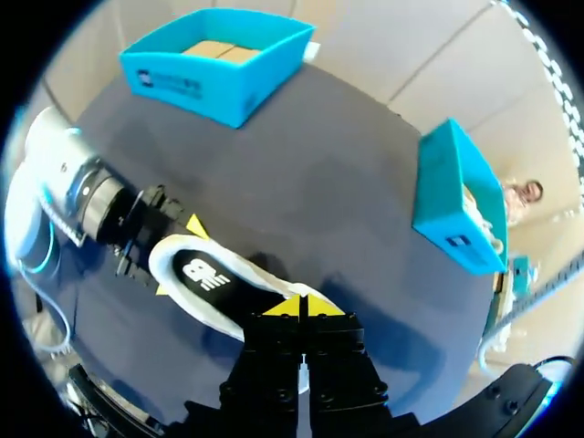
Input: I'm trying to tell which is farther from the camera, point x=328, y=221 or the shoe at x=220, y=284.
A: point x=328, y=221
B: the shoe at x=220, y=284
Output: A
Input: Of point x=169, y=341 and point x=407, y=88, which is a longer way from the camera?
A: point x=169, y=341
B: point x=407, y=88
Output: B
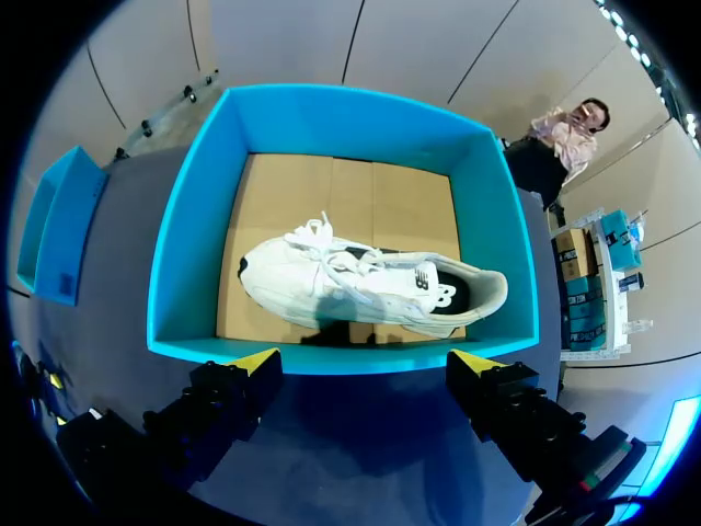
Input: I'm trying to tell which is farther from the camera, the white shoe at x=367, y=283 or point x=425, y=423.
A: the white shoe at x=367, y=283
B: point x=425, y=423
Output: B
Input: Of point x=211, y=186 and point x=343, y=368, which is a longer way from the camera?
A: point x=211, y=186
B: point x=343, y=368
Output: A
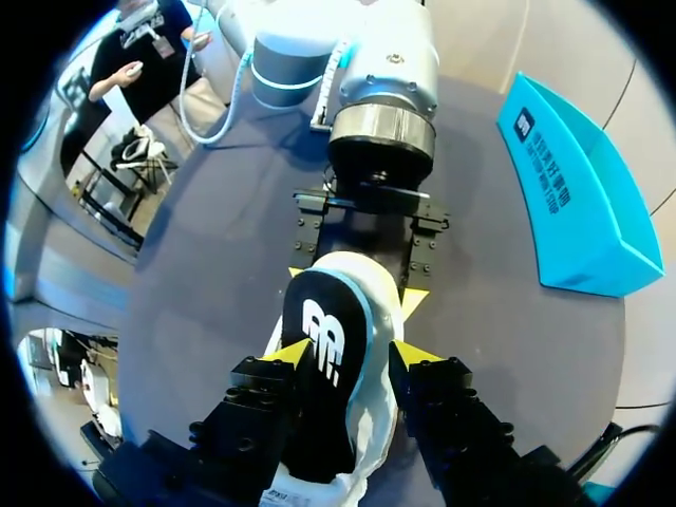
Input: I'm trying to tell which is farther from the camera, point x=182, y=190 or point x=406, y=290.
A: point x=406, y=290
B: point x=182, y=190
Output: B
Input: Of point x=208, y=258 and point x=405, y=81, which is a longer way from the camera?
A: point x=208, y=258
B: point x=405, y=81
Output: A
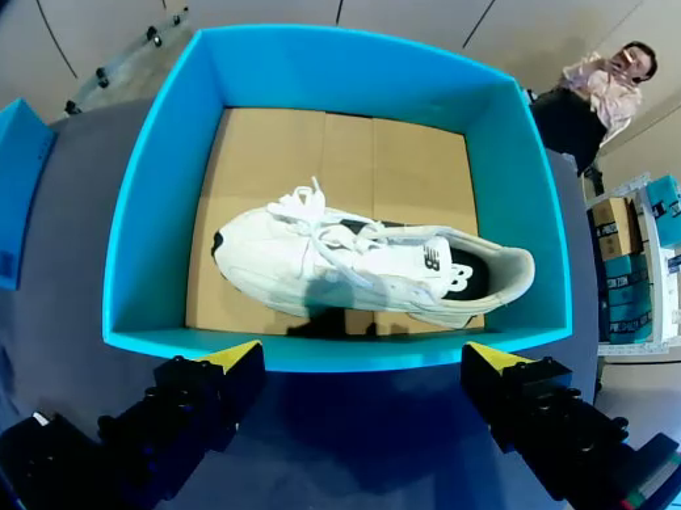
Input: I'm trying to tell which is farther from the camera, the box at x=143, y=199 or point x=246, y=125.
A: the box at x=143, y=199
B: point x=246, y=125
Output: B
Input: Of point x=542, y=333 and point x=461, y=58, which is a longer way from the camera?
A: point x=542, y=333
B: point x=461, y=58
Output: B
